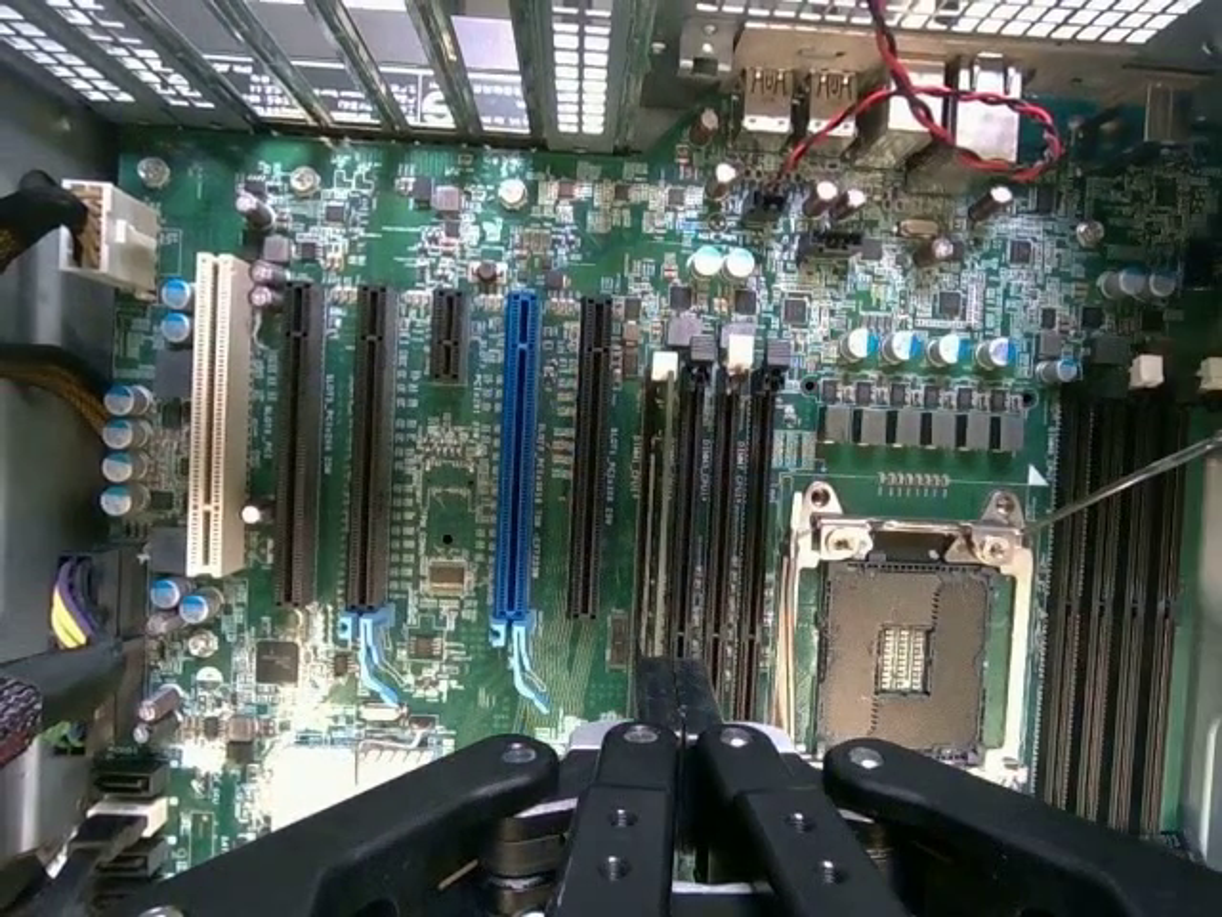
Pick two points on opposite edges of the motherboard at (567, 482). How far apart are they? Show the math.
Actual size: about 27.0 cm
Edge pixels: (103, 501), (1055, 463)
Apparent size = sqrt((1055 - 103)^2 + (501 - 463)^2) = 953 px
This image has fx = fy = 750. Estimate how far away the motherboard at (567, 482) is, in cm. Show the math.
Distance from the camera = focal length * actual size / apparent size = 750 * 27.0 / 953 = 21.2 cm
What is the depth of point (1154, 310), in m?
0.223
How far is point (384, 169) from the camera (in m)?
0.210
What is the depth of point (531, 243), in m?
0.213
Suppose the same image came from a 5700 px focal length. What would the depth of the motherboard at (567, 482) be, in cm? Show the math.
Distance from the camera = focal length * actual size / apparent size = 5700 * 27.0 / 953 = 161.5 cm
